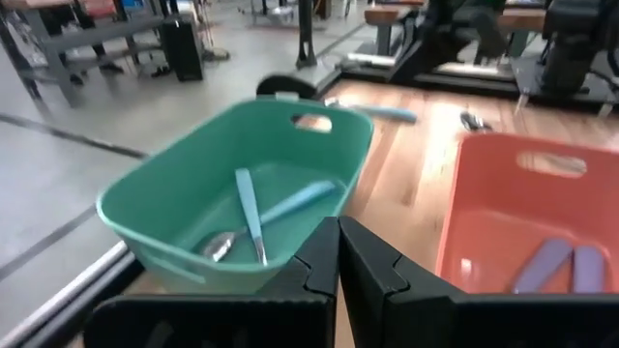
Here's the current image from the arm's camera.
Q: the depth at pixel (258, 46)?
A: about 415.3cm
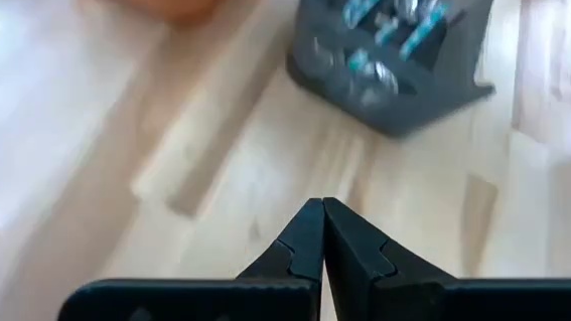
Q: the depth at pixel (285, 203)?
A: about 22.5cm
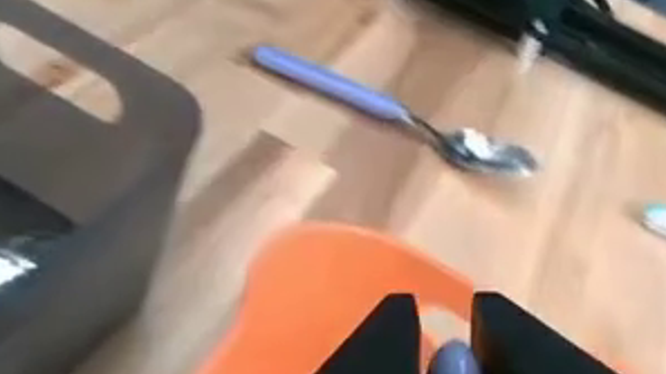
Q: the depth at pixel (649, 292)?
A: about 35.7cm
